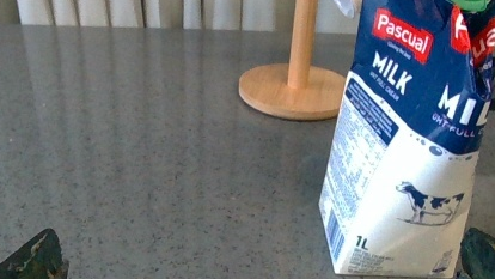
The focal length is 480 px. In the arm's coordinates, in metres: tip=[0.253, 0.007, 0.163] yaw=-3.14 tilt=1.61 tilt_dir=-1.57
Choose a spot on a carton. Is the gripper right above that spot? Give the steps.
Carton: at (395, 200)
Where the gripper would land: below the image
Offset right in the image ≈ 0.091 m
Offset up in the image ≈ 0.127 m
Image right, in the arm's axes = (cos(yaw), sin(yaw)) = (cos(-3.14), sin(-3.14)) = (-1.000, -0.002)
Image up, in the arm's axes = (-sin(yaw), cos(yaw)) = (0.002, -1.000)
Move = offset right · image right + offset up · image up = 0.091 · (-1.000, -0.002) + 0.127 · (0.002, -1.000) = (-0.091, -0.127) m
Target = tip + move = (0.253, 0.007) + (-0.091, -0.127) = (0.162, -0.120) m
Length of the move = √((-0.091)² + (-0.127)²) = 0.156 m
Lined up (within 0.02 m)? 0.156 ≥ 0.02, so no
